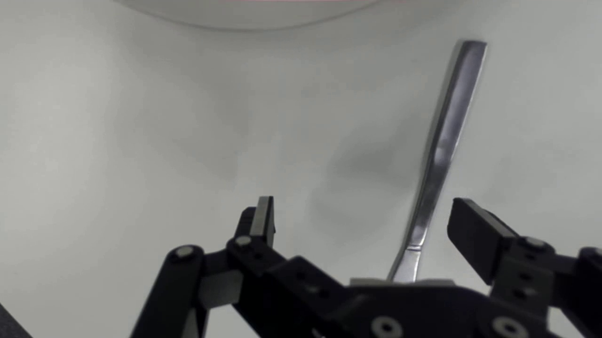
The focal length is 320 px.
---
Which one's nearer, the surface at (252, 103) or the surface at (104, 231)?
surface at (252, 103)

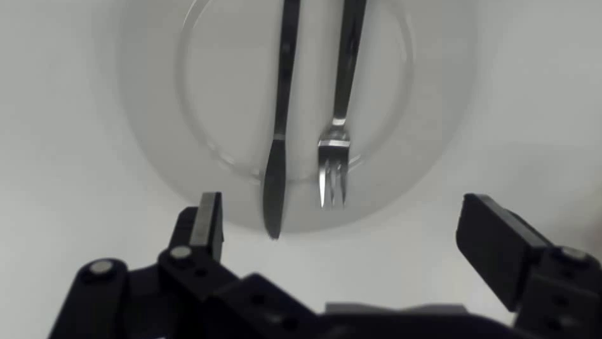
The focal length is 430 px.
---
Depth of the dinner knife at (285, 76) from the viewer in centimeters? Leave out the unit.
32.5

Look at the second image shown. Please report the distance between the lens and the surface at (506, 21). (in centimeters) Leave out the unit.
33.3

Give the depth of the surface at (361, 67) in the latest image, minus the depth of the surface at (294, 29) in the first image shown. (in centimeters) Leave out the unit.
18.1

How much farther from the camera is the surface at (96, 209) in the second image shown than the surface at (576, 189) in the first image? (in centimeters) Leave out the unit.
20.4

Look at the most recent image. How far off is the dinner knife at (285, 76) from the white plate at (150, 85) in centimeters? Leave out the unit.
10.1

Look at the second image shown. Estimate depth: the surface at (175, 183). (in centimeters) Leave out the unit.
34.3

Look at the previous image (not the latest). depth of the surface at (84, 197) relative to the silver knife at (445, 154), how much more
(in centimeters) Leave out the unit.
3.4

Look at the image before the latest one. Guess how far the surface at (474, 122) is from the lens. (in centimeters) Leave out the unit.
15.8

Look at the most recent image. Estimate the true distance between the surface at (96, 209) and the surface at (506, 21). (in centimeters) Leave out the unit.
36.3

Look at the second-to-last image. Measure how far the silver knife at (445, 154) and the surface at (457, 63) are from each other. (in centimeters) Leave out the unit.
4.5

